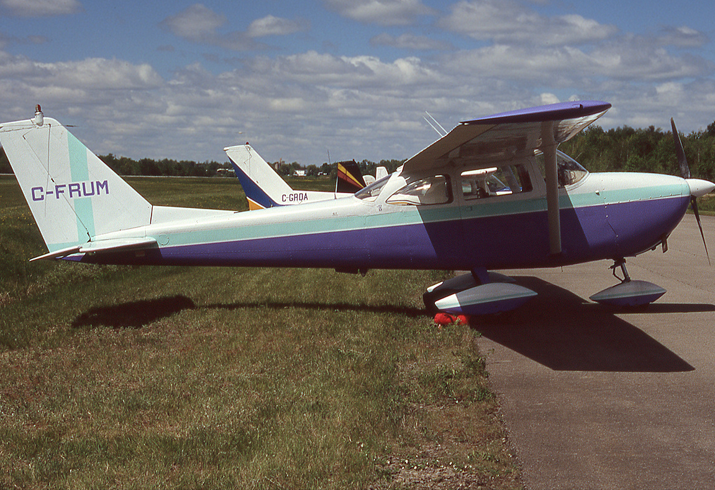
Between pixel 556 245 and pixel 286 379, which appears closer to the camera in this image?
pixel 286 379

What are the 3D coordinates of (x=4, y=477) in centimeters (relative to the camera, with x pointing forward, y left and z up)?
(422, 262, -172)

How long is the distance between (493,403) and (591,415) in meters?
0.86

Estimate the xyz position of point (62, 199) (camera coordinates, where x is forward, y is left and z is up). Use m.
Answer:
(8.95, 4.61, 0.71)

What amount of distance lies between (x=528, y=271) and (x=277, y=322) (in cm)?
721

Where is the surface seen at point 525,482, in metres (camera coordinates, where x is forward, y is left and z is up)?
(3.89, -1.15, -1.62)

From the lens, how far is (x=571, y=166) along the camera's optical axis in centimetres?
835

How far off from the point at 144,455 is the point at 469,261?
5.35 metres

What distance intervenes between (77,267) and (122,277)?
1322 millimetres

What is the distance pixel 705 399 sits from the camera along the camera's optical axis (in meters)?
5.33

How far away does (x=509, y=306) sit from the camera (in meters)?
7.90

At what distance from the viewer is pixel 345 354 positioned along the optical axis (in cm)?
694

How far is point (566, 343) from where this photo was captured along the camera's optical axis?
7331mm

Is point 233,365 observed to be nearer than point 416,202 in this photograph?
Yes

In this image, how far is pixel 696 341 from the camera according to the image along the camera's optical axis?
7165 millimetres

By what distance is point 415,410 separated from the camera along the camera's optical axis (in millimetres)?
5329

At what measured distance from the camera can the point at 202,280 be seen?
13.6 meters

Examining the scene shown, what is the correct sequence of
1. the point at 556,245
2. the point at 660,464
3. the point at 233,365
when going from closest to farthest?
1. the point at 660,464
2. the point at 233,365
3. the point at 556,245

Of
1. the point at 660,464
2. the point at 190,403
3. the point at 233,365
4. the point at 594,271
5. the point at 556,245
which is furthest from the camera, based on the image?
the point at 594,271

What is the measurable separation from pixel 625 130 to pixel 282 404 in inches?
3058

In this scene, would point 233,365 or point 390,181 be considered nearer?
point 233,365

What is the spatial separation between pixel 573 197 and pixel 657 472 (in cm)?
494

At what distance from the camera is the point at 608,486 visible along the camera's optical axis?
3.80 meters
